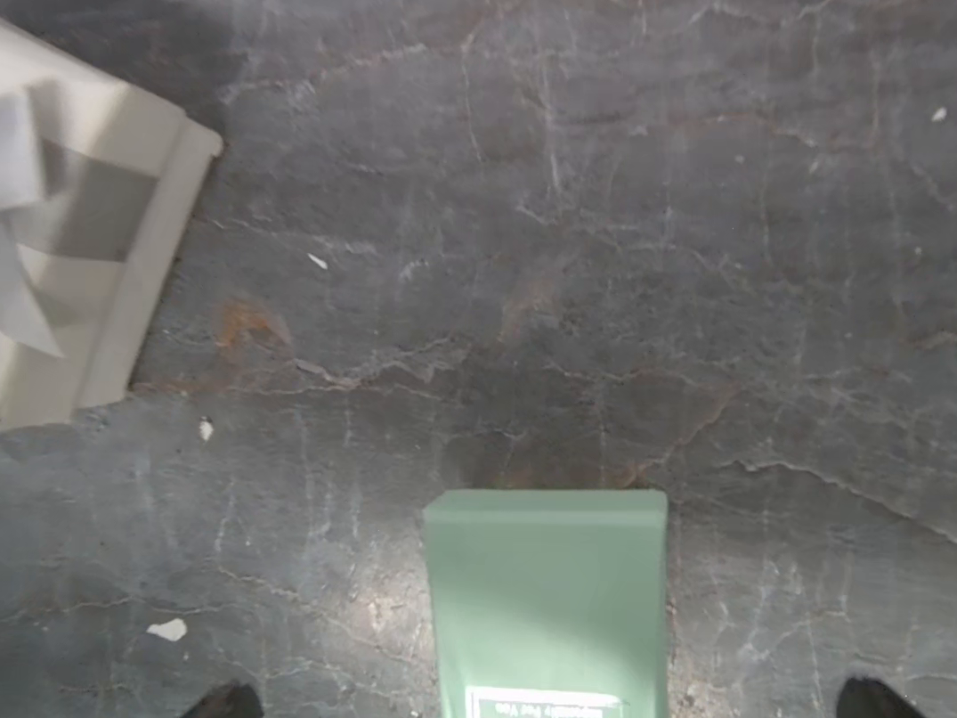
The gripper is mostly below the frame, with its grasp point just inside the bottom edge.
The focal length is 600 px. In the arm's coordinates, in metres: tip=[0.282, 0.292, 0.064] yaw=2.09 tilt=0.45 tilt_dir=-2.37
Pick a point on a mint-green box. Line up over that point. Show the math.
Mint-green box: pixel (547, 581)
Where the gripper would land: (569, 648)
Offset right in the picture: about -0.005 m
Offset up in the picture: about 0.012 m
Picture right, in the arm's axes = (cos(yaw), sin(yaw)) = (cos(2.09), sin(2.09)) = (-0.496, 0.868)
Picture up, in the arm's axes = (-sin(yaw), cos(yaw)) = (-0.868, -0.496)
Move = offset right * picture right + offset up * picture up = -0.005 * (-0.496, 0.868) + 0.012 * (-0.868, -0.496) = (-0.008, -0.010) m
New position = tip + move = (0.282, 0.292) + (-0.008, -0.010) = (0.274, 0.282) m
Length of the move = sqrt((-0.008)^2 + (-0.010)^2) = 0.013 m
Lined up to begin with (within 0.02 m)? 0.013 < 0.02, so yes
